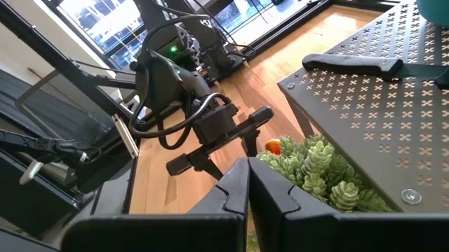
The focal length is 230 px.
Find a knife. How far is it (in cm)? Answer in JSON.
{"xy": [389, 68], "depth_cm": 19.8}
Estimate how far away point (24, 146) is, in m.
0.578
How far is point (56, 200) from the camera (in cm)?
234.0
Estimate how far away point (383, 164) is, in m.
0.157
